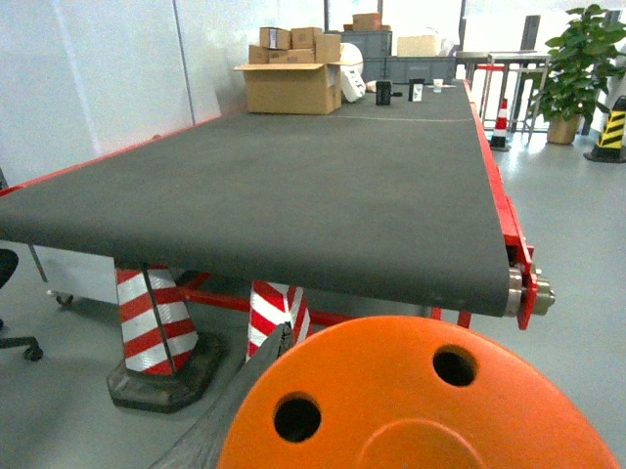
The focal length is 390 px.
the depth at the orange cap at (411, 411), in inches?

2.7

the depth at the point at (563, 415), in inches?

2.6

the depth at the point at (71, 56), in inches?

49.3

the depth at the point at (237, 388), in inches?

3.6

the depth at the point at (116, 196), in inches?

39.8

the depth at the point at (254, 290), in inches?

48.0

